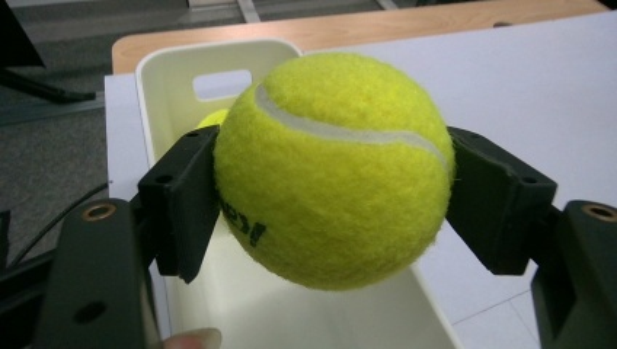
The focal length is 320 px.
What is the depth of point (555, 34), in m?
0.453
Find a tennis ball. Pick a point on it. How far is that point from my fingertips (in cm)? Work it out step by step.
Where the fingertips would meet: pixel (336, 180), depth ≈ 11.2 cm
Tennis ball: pixel (335, 153), depth ≈ 7.3 cm
Ahead = object depth - fingertip depth = 7.3 - 11.2 = -3.9 cm
Right of the fingertips ≈ -0.4 cm
Down from the fingertips ≈ -0.7 cm
Straight-line distance = sqrt(ahead^2 + right^2 + down^2) = sqrt((-3.9)^2 + (-0.4)^2 + (-0.7)^2) = 4.0 cm
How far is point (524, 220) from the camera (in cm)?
7.8
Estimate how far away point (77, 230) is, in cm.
6.6
